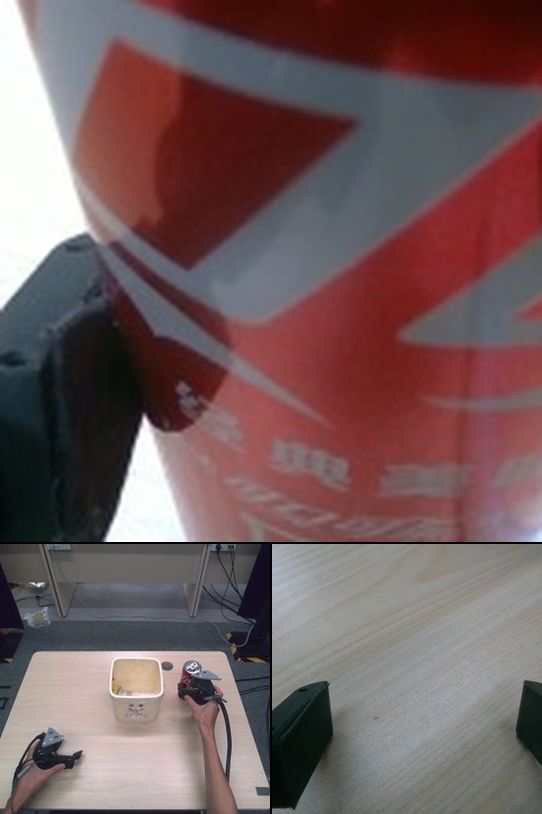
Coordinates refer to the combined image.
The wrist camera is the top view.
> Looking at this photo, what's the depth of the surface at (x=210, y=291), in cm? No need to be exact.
6 cm
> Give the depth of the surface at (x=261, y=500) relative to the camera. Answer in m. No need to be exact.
0.08 m
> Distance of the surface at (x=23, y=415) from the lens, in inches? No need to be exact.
3 in
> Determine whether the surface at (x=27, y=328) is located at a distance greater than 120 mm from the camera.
no
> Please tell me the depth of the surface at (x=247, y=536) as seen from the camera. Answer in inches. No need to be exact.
3 in
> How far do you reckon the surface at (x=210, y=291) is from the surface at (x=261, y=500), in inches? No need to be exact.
1 in
